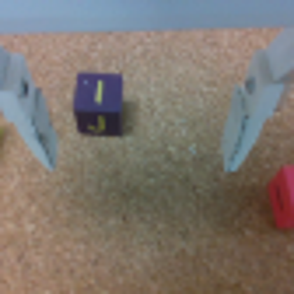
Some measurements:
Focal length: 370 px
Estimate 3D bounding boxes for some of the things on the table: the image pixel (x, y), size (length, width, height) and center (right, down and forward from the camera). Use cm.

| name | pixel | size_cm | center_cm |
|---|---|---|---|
| purple cube | [96, 96] | [3.5, 3.5, 3.8] | [-3.6, -3.1, 28.5] |

